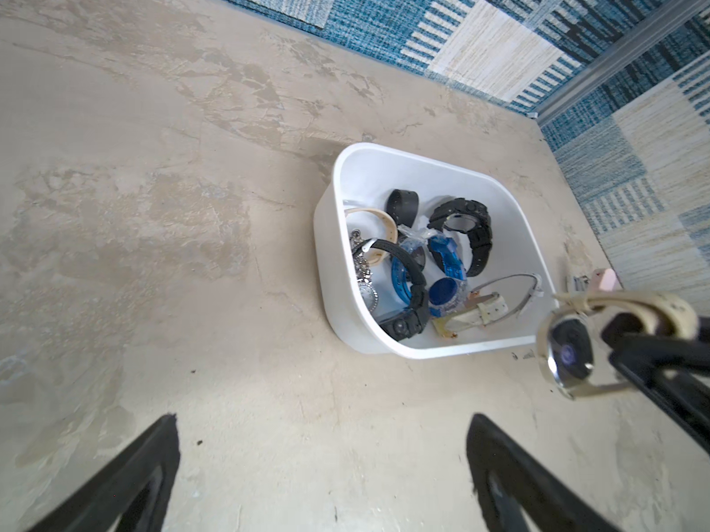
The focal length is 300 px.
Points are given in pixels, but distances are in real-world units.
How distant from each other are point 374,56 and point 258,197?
37.0cm

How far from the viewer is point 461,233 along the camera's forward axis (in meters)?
0.381

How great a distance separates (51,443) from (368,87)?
447 millimetres

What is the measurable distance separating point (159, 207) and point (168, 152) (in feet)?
0.158

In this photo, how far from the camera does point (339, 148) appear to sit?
32.8 centimetres

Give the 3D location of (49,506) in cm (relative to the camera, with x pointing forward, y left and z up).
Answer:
(13.0, 14.6, -10.9)

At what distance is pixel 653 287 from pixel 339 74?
25.60 inches

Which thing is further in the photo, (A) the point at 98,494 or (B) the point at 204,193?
(B) the point at 204,193

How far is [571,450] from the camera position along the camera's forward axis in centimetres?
35.2

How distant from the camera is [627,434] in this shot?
42.2 centimetres

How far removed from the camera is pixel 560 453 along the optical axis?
1.115 feet

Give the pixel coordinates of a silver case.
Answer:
(568, 350)

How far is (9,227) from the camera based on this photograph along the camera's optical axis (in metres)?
0.154

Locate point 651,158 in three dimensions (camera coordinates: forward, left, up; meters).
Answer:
(0.585, -0.524, 0.182)

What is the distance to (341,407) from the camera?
0.227 m

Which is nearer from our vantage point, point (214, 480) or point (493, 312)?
point (214, 480)

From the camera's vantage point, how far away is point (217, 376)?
18.8cm

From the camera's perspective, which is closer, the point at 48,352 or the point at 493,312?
the point at 48,352
